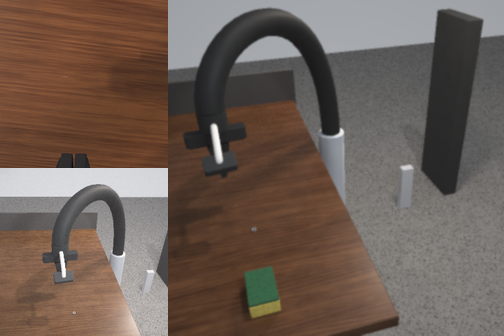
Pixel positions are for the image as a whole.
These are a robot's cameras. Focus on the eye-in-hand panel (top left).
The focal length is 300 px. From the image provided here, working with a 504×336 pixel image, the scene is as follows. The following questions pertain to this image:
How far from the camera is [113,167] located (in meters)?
0.31

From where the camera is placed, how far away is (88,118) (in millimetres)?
272

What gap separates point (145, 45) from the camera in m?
0.23

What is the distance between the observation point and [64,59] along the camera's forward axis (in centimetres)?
23.7

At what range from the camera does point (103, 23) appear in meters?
0.22

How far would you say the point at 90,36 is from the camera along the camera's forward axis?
225mm

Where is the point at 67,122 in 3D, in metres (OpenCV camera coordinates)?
(-0.015, 0.035, 0.276)

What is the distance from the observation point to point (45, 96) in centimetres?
25.9

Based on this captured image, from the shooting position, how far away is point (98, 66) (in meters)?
0.24

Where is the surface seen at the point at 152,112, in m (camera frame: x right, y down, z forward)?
(0.061, 0.025, 0.266)

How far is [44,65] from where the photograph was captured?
0.791 feet

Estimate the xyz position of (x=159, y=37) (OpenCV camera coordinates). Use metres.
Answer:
(0.057, -0.035, 0.223)
